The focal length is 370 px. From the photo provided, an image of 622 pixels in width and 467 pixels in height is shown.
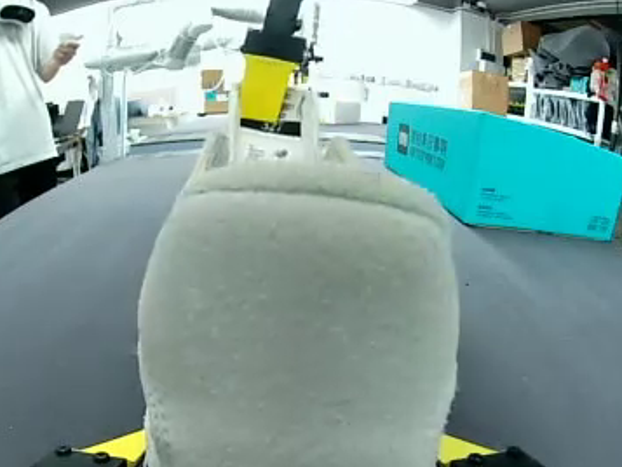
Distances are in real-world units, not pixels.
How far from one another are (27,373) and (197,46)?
179.2 centimetres

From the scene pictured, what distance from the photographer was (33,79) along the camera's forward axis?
90.2 centimetres

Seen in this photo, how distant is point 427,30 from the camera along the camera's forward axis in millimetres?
4257

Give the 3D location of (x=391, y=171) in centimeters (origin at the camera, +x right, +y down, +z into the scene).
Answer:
(15.9, -12.6, 71.3)

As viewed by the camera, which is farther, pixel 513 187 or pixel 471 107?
pixel 471 107

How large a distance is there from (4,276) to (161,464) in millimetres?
326

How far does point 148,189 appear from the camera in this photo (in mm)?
523

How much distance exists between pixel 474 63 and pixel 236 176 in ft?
17.865

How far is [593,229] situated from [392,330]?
56.3 cm

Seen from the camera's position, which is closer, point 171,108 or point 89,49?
point 89,49

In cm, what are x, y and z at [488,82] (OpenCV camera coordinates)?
(133.9, -119.6, 239.7)

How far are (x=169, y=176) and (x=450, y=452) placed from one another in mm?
615

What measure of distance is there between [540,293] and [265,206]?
300mm

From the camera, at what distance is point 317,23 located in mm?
1522

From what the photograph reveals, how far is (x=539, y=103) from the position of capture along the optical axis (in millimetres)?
3186

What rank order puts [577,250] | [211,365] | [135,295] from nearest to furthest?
[211,365], [135,295], [577,250]

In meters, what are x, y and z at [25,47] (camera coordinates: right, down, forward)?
(-0.936, -0.697, 0.847)

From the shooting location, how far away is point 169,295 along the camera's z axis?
0.059m

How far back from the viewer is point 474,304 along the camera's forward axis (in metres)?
0.249

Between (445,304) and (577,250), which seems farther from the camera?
(577,250)

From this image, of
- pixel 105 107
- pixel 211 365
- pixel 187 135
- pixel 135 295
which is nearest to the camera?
pixel 211 365

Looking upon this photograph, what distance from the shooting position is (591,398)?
15.3 centimetres

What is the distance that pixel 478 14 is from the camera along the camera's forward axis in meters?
4.138
